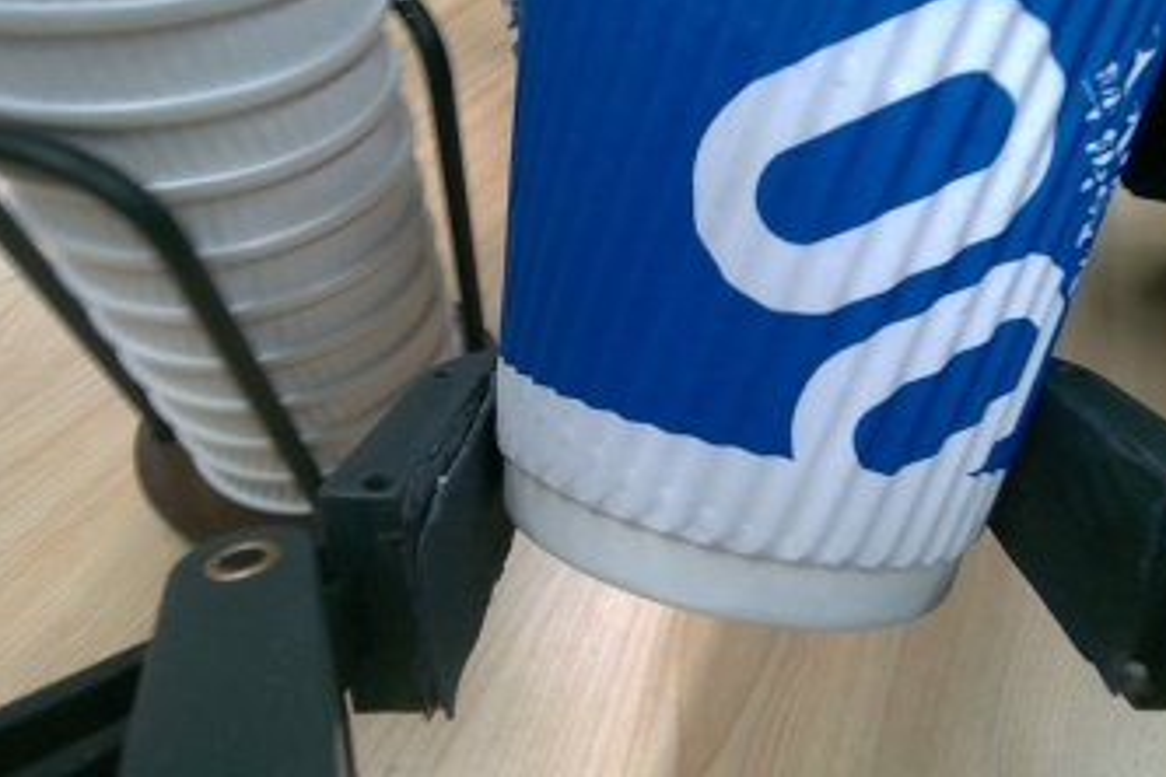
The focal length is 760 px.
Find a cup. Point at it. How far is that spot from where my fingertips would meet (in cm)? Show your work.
Where the fingertips would meet: at (738, 407), depth ≈ 11.4 cm
Cup: at (828, 117), depth ≈ 5.6 cm
Ahead = object depth − fingertip depth = 5.6 − 11.4 = -5.8 cm
Right of the fingertips ≈ 0.2 cm
Down from the fingertips ≈ -2.5 cm
Total distance = √(ahead² + right² + down²) = √((-5.8)² + 0.2² + (-2.5)²) = 6.3 cm
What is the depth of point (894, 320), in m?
0.062
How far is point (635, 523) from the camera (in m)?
0.070
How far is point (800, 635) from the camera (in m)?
0.205
